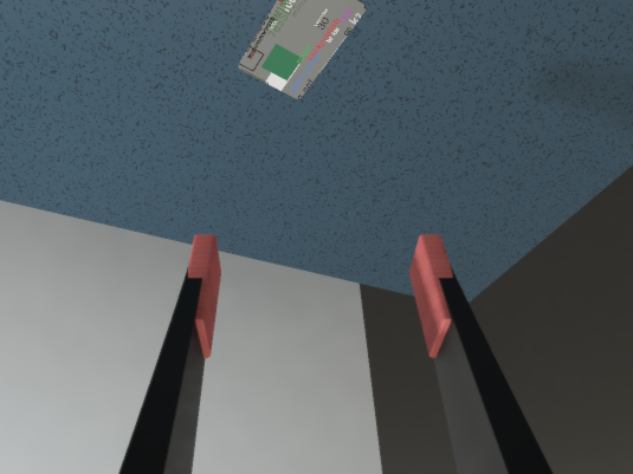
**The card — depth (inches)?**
12.8 inches

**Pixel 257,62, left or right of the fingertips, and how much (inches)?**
Left by 1.2 inches

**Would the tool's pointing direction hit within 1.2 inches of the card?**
Yes

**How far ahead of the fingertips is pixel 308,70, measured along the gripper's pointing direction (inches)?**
8.4 inches

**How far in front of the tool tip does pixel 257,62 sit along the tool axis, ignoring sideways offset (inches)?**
8.4 inches

